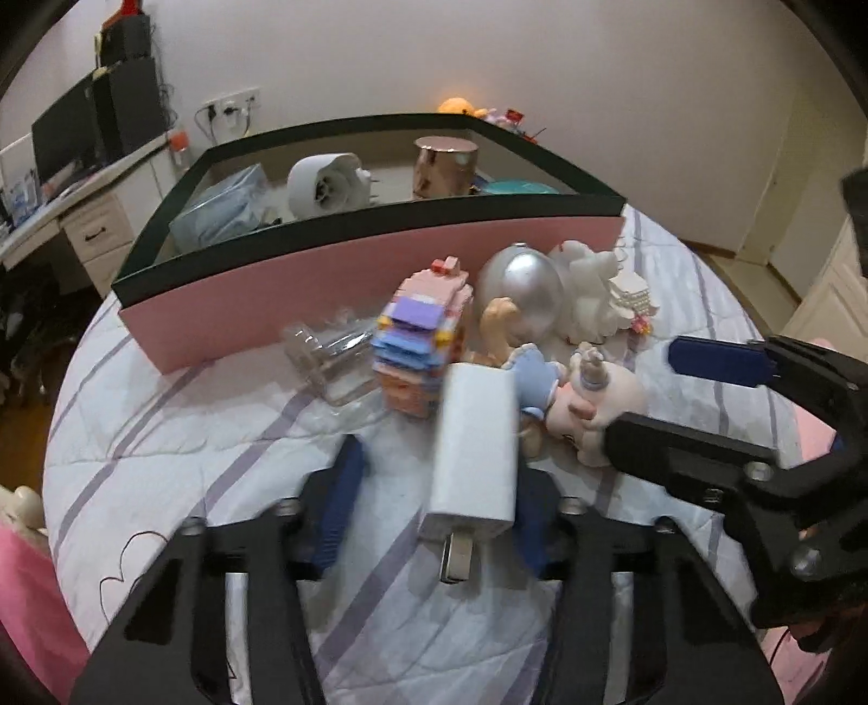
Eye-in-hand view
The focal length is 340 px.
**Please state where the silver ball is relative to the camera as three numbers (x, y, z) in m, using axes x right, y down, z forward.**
(0.040, -0.036, 0.137)

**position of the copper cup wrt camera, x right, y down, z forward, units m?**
(0.013, -0.131, 0.210)

